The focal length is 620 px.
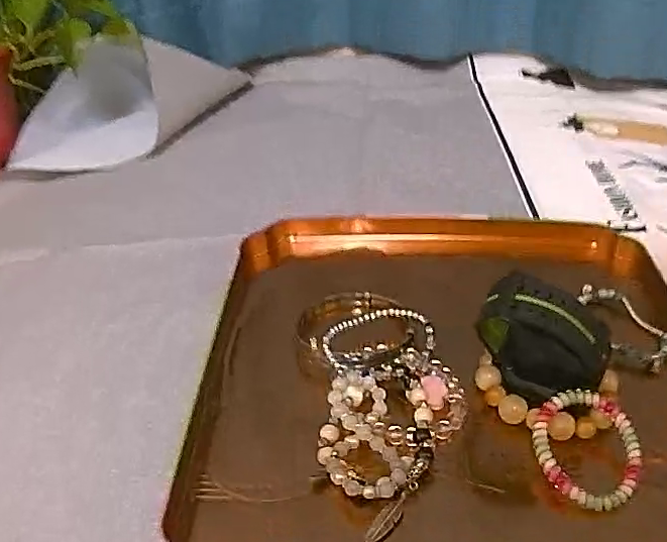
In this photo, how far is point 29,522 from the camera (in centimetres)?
24.5

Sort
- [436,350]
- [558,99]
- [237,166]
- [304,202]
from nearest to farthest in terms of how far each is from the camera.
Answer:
[436,350]
[304,202]
[237,166]
[558,99]

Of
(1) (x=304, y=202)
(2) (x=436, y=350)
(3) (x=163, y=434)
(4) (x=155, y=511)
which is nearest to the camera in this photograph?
(4) (x=155, y=511)

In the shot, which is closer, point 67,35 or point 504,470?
point 504,470

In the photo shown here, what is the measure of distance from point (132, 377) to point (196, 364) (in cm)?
3.6

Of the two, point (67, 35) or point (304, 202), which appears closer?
point (304, 202)

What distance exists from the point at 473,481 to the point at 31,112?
601mm

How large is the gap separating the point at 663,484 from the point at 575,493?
1.83 inches

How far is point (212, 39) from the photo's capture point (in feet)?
2.368

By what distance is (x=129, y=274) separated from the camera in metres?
0.408

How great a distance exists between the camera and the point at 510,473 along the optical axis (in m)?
0.247

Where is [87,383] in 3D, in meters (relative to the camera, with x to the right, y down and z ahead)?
(-0.136, 0.056, 0.321)

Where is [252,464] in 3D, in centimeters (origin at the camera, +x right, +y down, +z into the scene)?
(-3.6, 8.5, 26.4)

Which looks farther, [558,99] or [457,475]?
[558,99]

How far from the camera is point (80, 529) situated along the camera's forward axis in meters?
0.240

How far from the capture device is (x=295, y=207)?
46.0 centimetres

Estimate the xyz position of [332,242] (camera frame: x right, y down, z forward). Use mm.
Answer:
(-1, -19, 406)

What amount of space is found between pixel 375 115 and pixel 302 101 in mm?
101

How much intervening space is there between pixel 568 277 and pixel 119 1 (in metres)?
0.606

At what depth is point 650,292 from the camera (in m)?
0.339

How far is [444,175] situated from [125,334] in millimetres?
274

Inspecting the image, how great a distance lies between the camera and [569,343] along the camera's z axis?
242 millimetres

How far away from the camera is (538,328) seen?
0.241 meters
